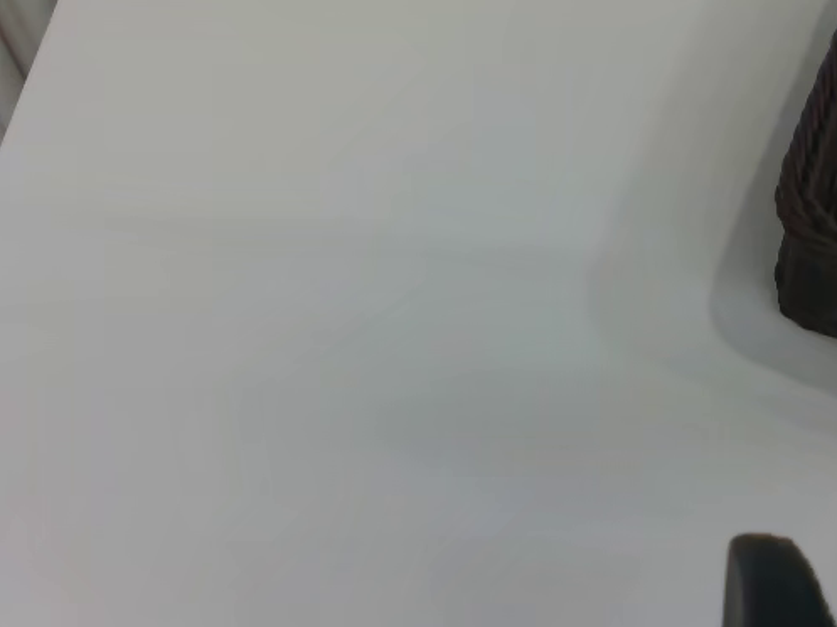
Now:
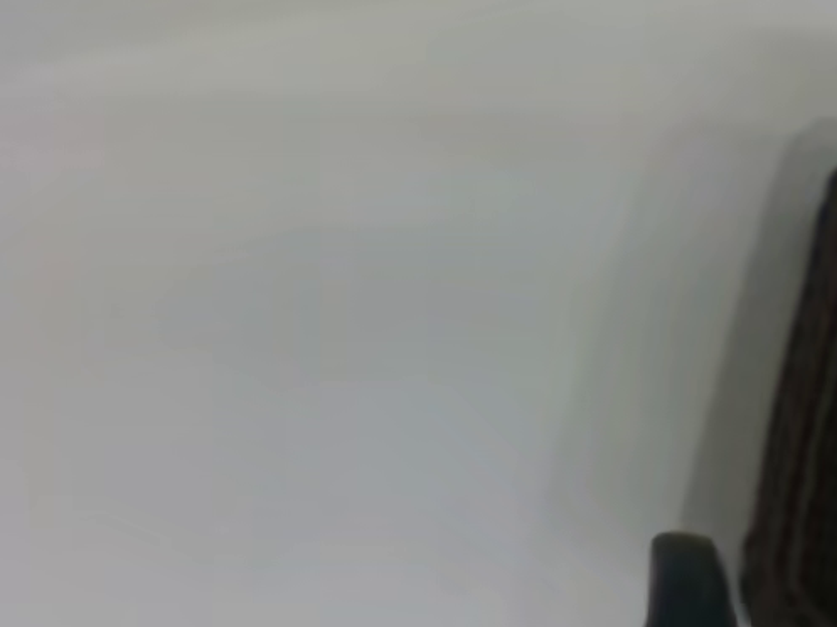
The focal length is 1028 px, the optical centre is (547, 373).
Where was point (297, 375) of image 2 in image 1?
[425, 105]
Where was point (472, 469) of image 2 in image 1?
[559, 183]
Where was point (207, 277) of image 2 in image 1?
[360, 33]
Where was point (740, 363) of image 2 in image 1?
[788, 128]
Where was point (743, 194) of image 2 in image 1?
[802, 7]
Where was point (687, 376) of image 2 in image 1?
[743, 134]
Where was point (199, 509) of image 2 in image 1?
[343, 189]
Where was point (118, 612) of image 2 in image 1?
[278, 250]
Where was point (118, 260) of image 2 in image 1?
[293, 16]
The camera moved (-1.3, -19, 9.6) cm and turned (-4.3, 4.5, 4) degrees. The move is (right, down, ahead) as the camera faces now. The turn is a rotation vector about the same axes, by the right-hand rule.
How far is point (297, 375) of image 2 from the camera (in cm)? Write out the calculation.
Match in image 1: (425, 105)
Lens distortion: small
Without the rotation = (425, 105) rotated by (4.3, -4.5, -4) degrees = (317, 29)
Parallax in y = 29 - 375 = -346 px
Pixels from centre = 29 - 373 = -344 px
Depth = (focal length × move down - pixels from centre × move ahead) / parallax = (1028 × (-19) - (-344) × 9.6) / (-346) = (-19532 - (-3302.4)) / (-346) = -16229.6 / (-346) = 46.9 cm
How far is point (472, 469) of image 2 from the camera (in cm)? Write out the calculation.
Match in image 1: (559, 183)
Lens distortion: small
Without the rotation = (559, 183) rotated by (4.3, -4.5, -4) degrees = (461, 104)
Parallax in y = 104 - 469 = -365 px
Pixels from centre = 104 - 373 = -269 px
Depth = (focal length × move down - pixels from centre × move ahead) / parallax = (1028 × (-19) - (-269) × 9.6) / (-365) = (-19532 - (-2582.4)) / (-365) = -16949.6 / (-365) = 46.4 cm
